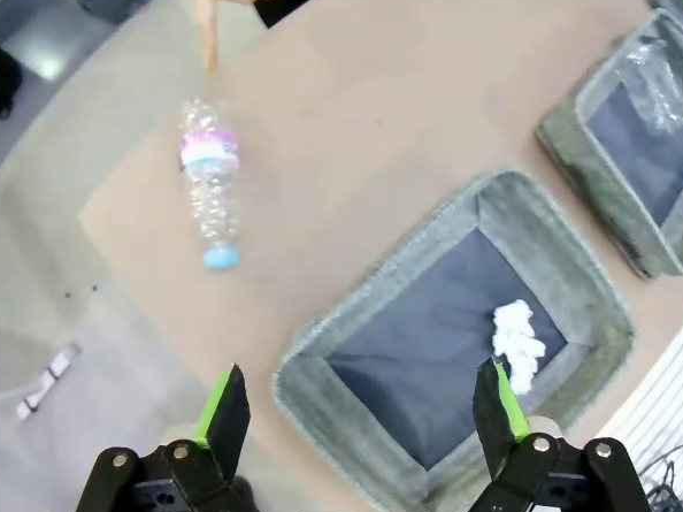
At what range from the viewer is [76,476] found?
1232mm

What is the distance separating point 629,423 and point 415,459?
1.386ft

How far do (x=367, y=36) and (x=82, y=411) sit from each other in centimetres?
151.8

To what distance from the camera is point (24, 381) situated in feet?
4.184

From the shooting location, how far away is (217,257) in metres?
0.378

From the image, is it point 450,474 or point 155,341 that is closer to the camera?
point 450,474

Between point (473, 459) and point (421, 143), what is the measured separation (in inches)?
13.06

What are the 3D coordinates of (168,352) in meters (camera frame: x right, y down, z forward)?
(-0.563, 0.312, 1.257)

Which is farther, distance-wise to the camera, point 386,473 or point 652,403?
point 652,403

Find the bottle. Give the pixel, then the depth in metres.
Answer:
[208, 181], 0.375 metres

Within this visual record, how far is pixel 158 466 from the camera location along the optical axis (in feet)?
0.303

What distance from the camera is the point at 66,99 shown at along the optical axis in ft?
4.433

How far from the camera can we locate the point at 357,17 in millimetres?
428

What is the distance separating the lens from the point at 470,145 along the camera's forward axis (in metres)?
0.415

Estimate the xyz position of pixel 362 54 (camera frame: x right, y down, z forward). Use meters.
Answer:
(0.024, -0.222, 0.425)

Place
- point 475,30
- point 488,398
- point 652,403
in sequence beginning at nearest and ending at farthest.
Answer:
point 488,398, point 475,30, point 652,403

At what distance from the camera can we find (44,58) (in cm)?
137.2

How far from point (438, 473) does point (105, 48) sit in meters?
1.791
